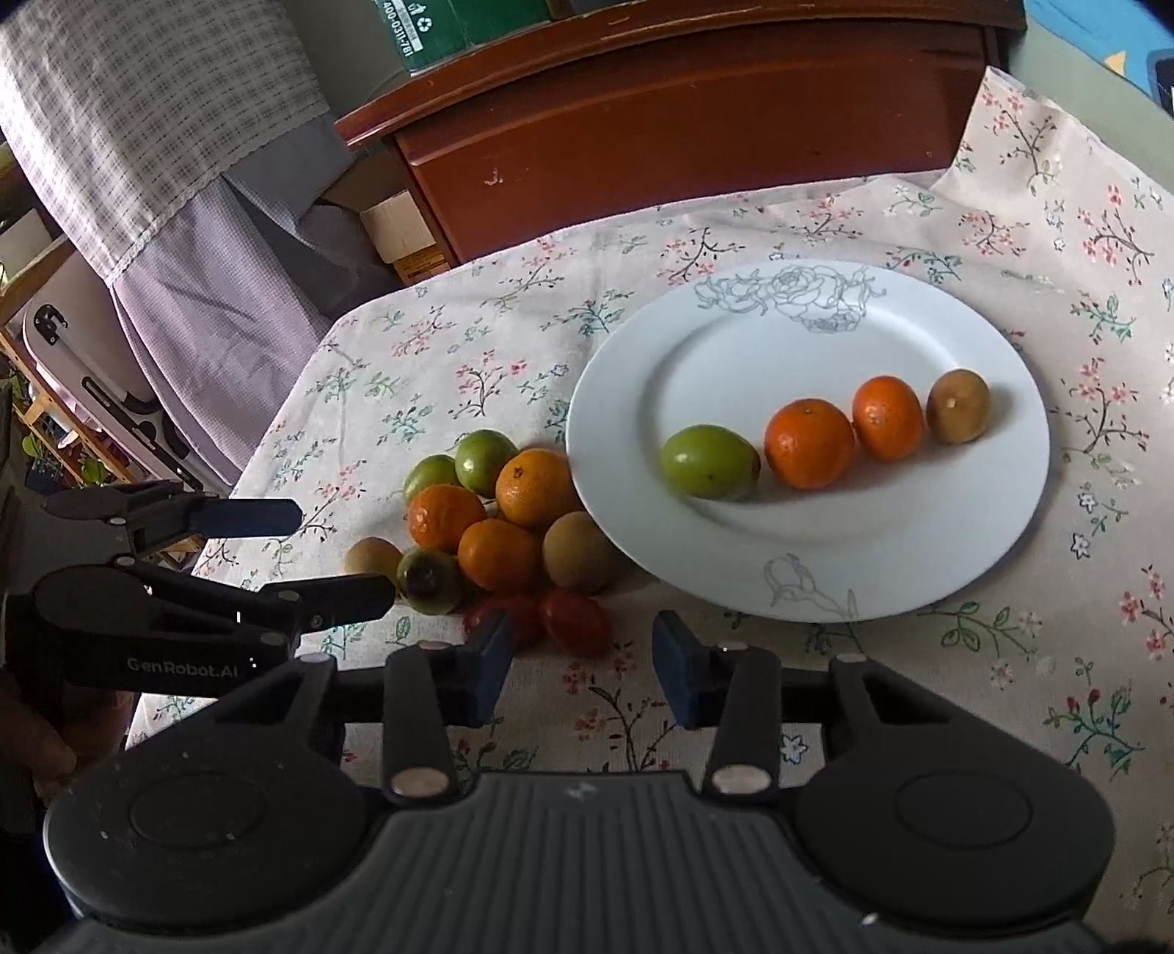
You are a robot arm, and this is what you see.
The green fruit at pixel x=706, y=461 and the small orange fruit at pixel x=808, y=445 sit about 1.4 inches from each other.
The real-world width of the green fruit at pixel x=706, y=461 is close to 1.4 inches.
